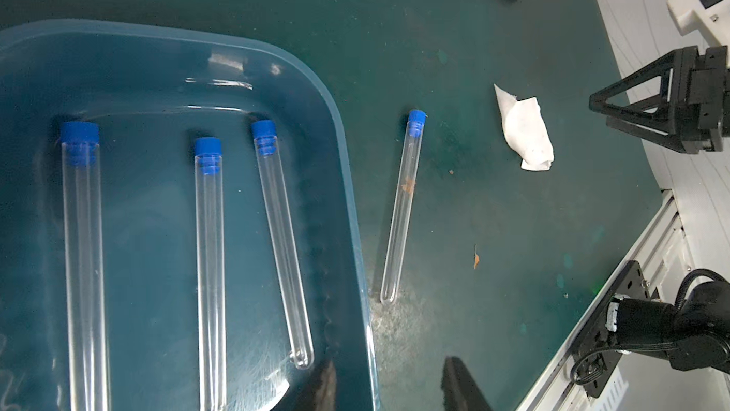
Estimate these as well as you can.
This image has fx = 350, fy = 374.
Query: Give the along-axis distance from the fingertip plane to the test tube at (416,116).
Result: 0.24 meters
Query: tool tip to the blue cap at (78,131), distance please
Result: 0.20 meters
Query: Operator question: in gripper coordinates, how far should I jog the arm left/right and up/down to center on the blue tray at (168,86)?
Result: 0.13 meters to the left, 0.04 meters up
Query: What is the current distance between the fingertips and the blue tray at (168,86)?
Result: 0.20 meters
